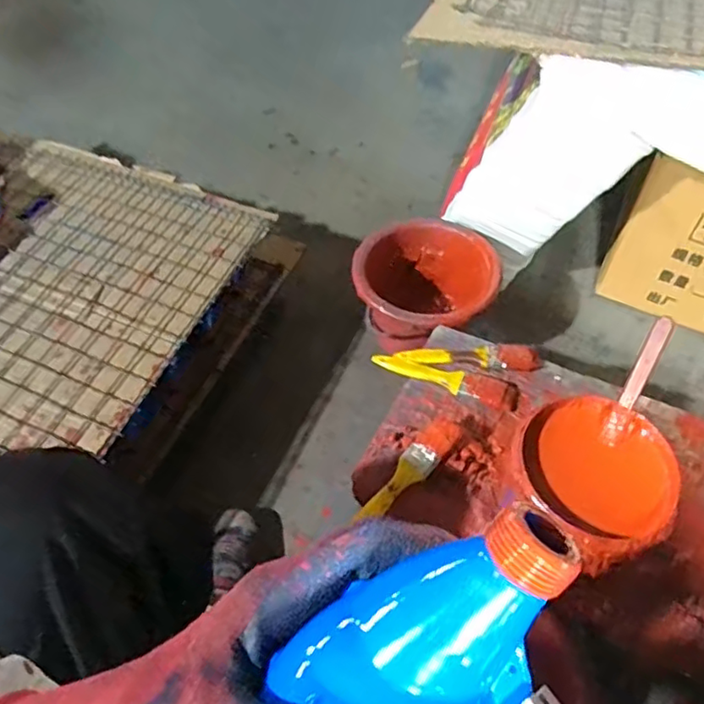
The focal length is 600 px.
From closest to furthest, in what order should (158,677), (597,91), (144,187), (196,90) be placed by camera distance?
(158,677)
(597,91)
(144,187)
(196,90)

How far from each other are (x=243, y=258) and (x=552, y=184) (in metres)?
0.452

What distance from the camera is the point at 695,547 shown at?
61.2cm

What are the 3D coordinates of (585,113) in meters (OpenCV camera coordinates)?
(0.289, -0.294, 0.738)

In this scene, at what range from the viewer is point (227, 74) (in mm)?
1455

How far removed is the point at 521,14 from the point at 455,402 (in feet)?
1.625

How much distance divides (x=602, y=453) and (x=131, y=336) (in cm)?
56.9

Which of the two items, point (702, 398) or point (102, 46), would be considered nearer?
point (702, 398)

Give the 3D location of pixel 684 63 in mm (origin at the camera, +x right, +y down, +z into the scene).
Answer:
(369, -320, 665)

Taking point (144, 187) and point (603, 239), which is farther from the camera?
point (603, 239)

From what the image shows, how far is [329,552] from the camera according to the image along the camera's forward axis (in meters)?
0.205

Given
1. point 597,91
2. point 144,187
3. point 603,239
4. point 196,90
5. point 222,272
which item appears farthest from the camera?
point 196,90

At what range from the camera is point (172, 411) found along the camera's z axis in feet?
2.564

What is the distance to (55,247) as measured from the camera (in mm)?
853

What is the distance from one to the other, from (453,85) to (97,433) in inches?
45.16

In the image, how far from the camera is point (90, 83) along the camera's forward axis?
4.311 ft

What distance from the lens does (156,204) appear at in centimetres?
90.7

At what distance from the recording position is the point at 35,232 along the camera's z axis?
87.1 cm

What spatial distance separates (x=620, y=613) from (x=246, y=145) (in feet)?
4.368

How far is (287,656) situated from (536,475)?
414mm

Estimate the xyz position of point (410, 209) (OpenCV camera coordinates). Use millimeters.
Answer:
(121, -293, 1229)

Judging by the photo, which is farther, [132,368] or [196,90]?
[196,90]

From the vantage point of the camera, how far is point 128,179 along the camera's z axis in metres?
0.946
